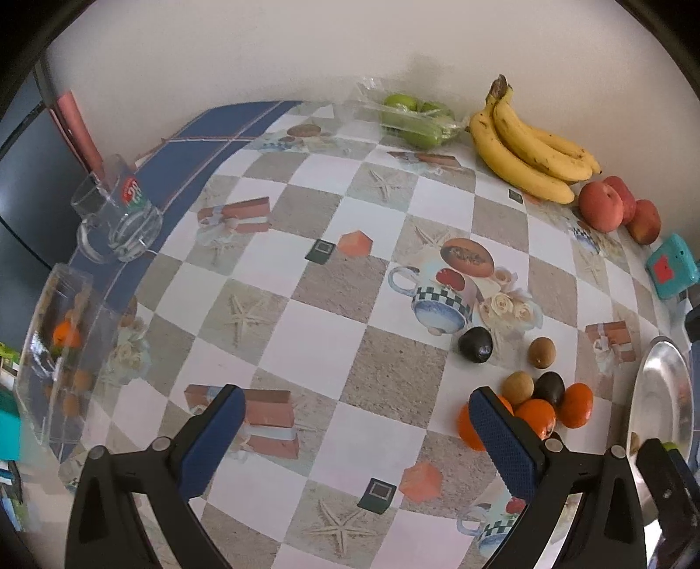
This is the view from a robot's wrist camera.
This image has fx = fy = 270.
Input: From where this photo was taken, how far away is the spot at (467, 388)?
A: 18.2cm
B: 50.2cm
C: 83.3cm
D: 30.3cm
Output: A
Input: How far back from the lens is the spot at (293, 147)?
A: 30.1cm
B: 51.1cm
C: 86.6cm
Output: A
Input: How far does the camera sit from the spot at (386, 230)?
A: 7.6cm
B: 24.1cm
C: 13.5cm
D: 4.2cm
Output: B
Input: Compute the depth of the spot at (372, 267) in camera coordinates.
A: 42.8cm
B: 81.1cm
C: 22.5cm
Output: C
Input: What's the depth of the spot at (348, 386) in this frame?
A: 31.8cm
B: 10.8cm
C: 18.5cm
Output: C
Input: What distance is the spot at (282, 213) from the camera at?
A: 14.9cm
B: 25.3cm
Output: B
Input: Can you tell how far the spot at (434, 518) is from the camera?
A: 25.9cm
B: 7.6cm
C: 14.1cm
Output: C
